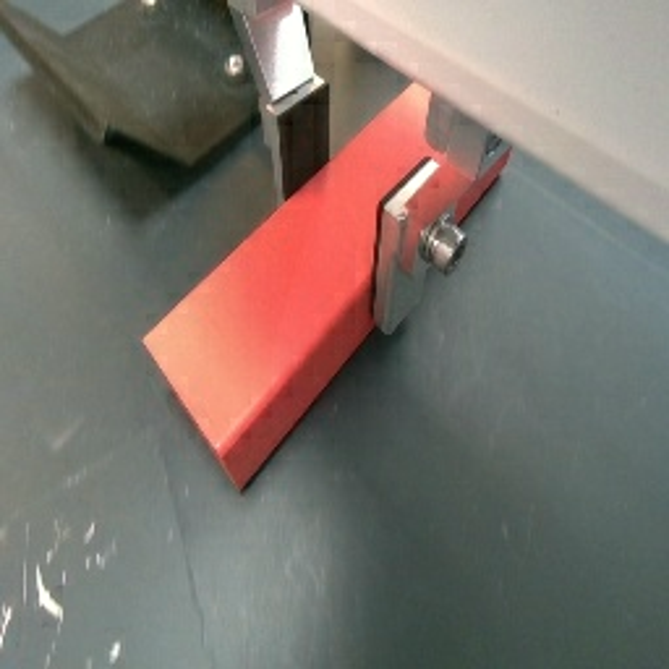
<question>At what distance from the camera does the surface at (124, 307) appear (mm)?</question>
<answer>158 millimeters</answer>
<question>Using depth, how far is the surface at (537, 249) from the surface at (539, 597) (mm)?</question>
<answer>98 millimeters</answer>
<question>what is distance of the surface at (239, 576) to the camera
Give it in mm.</question>
<answer>118 millimeters</answer>
